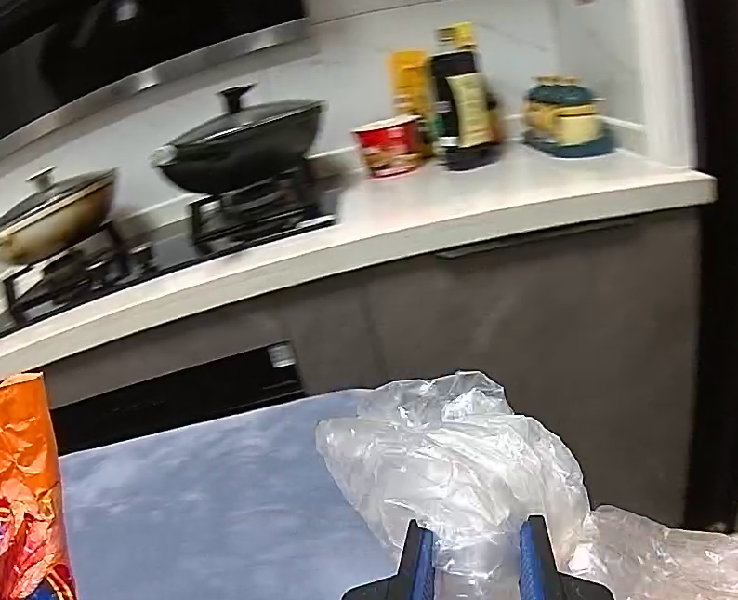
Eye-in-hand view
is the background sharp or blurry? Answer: It's a bit blurry, with what looks like motion smear on the items on the counter.
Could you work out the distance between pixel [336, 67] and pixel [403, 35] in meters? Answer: 0.162 metres
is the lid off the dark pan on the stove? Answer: No, the lid is on it.
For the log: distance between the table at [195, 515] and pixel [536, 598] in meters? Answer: 0.399 metres
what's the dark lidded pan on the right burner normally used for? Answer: It's used for cooking food, such as stir-frying or simmering.
